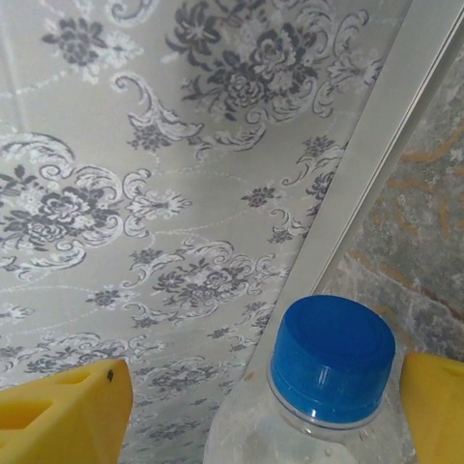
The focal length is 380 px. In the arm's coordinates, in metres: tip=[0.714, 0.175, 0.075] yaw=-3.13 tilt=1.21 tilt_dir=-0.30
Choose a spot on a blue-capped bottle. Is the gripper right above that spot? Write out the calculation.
Blue-capped bottle: at (315, 406)
Spot straight below the gripper: (278, 372)
Offset right in the image ~ 0.009 m
Offset up in the image ~ -0.005 m
Image right, in the arm's axes = (cos(yaw), sin(yaw)) = (cos(-3.13), sin(-3.13)) = (-1.000, -0.012)
Image up, in the arm's axes = (-sin(yaw), cos(yaw)) = (0.012, -1.000)
Move = offset right * image right + offset up * image up = 0.009 * (-1.000, -0.012) + (-0.005) * (0.012, -1.000) = (-0.009, 0.005) m
Target = tip + move = (0.714, 0.175) + (-0.009, 0.005) = (0.705, 0.180) m
Distance to move = sqrt((-0.009)**2 + 0.005**2) = 0.010 m
Lined up (within 0.02 m)? 0.010 < 0.02, so yes
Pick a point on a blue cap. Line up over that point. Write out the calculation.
Blue cap: at (334, 348)
Spot straight below the gripper: (278, 372)
Offset right in the image ~ 0.008 m
Offset up in the image ~ 0.009 m
Image right, in the arm's axes = (cos(yaw), sin(yaw)) = (cos(-3.13), sin(-3.13)) = (-1.000, -0.012)
Image up, in the arm's axes = (-sin(yaw), cos(yaw)) = (0.012, -1.000)
Move = offset right * image right + offset up * image up = 0.008 * (-1.000, -0.012) + 0.009 * (0.012, -1.000) = (-0.008, -0.009) m
Target = tip + move = (0.714, 0.175) + (-0.008, -0.009) = (0.706, 0.166) m
Distance to move = sqrt((-0.008)**2 + (-0.009)**2) = 0.012 m
Lined up before moving (within 0.02 m)? 0.012 < 0.02, so yes
